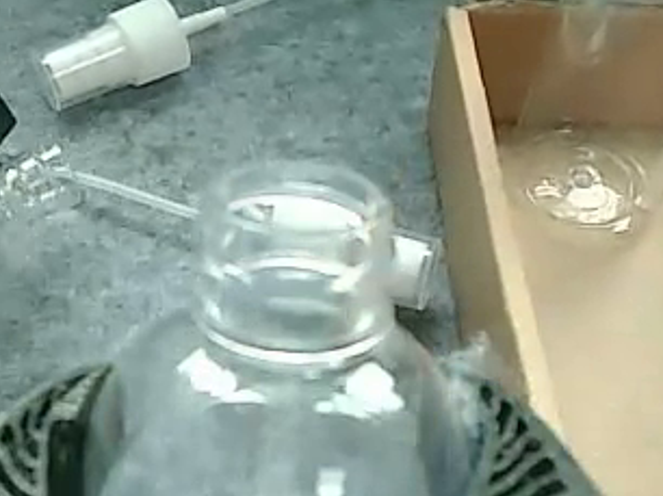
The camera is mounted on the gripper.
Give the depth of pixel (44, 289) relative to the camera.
24.1 cm
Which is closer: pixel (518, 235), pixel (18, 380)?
Pixel (18, 380)
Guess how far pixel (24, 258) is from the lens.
24.6 cm
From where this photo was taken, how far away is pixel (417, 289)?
23.3 cm
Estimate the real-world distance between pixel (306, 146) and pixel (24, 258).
8.6 cm
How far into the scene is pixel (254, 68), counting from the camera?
29.9 cm
